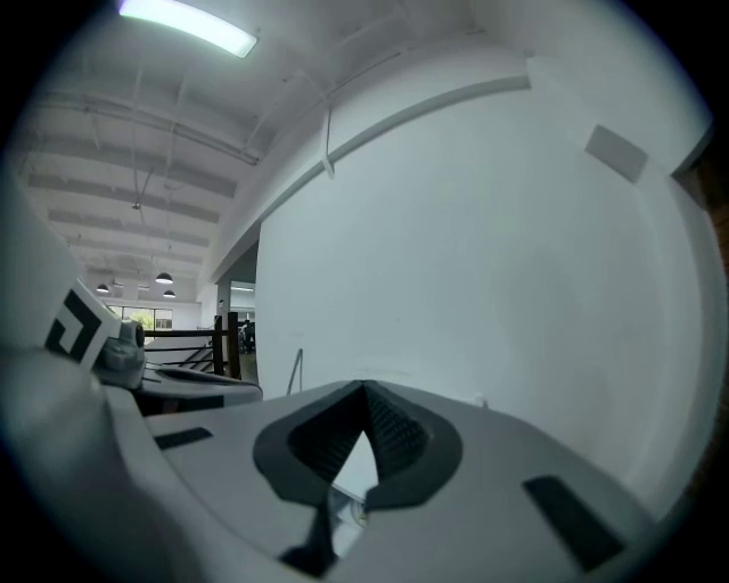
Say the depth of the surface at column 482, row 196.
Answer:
48.2 cm
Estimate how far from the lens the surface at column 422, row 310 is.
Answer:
57.7 cm
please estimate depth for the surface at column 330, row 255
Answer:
87.1 cm
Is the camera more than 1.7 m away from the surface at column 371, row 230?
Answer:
nope
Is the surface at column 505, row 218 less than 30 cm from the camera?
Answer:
nope
